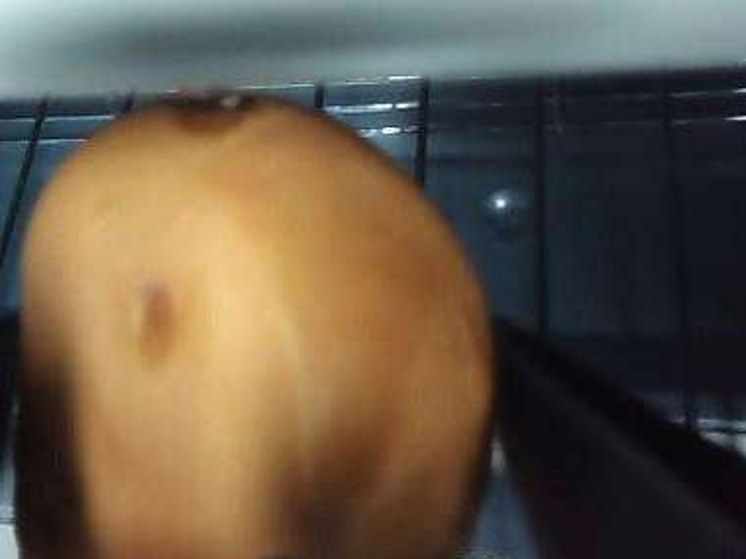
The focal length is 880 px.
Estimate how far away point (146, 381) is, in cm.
10.0
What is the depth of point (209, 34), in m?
0.095
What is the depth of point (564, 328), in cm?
20.1
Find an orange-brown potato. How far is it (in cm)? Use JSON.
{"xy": [258, 340], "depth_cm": 9.7}
